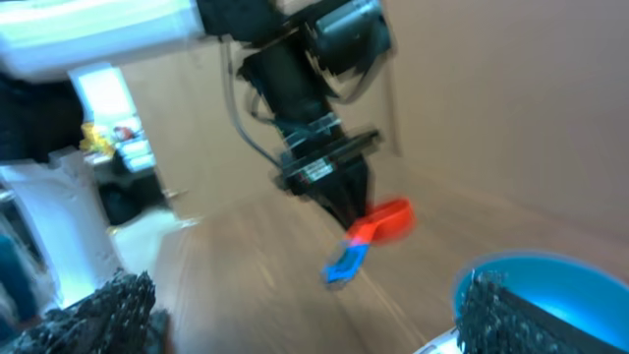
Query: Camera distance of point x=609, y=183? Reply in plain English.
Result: The image puts point x=609, y=183 at a depth of 0.496 m.
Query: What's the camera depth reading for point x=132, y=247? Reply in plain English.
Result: The estimated depth of point x=132, y=247 from the camera is 0.936 m.
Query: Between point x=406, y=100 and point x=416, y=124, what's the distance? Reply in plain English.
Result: Between point x=406, y=100 and point x=416, y=124, the distance is 0.076 m.
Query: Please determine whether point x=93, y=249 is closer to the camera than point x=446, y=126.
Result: yes
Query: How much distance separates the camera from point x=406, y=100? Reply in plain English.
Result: From the lens, point x=406, y=100 is about 0.940 m away.
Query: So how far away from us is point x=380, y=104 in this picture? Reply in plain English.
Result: From the look of it, point x=380, y=104 is 1.031 m from the camera.
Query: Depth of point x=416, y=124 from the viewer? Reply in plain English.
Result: The distance from the camera to point x=416, y=124 comes out to 0.930 m.
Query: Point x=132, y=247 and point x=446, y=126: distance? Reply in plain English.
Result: Point x=446, y=126 lies at a distance from point x=132, y=247 of about 0.943 m.
